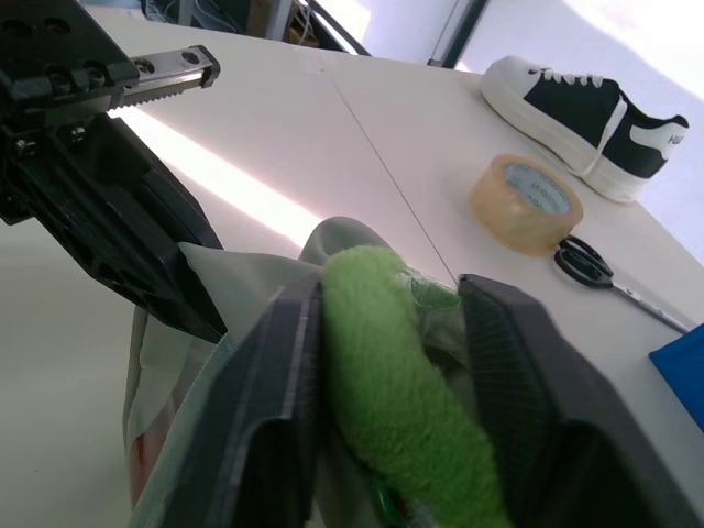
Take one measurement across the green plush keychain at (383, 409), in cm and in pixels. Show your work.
Physical size ~ 2.1 cm
Edges: (340, 430), (446, 379)
Apparent size = sqrt((446 - 340)**2 + (430 - 379)**2) = 118 px
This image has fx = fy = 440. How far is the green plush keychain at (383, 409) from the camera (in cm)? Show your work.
Depth = focal length * physical size / apparent size = 440 * 2.1 / 118 = 7.8 cm
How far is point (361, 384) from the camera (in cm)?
7.5
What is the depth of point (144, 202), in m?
0.13
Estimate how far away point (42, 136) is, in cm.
11.1
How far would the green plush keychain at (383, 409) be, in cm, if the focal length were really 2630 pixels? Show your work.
Depth = focal length * physical size / apparent size = 2630 * 2.1 / 118 = 46.8 cm
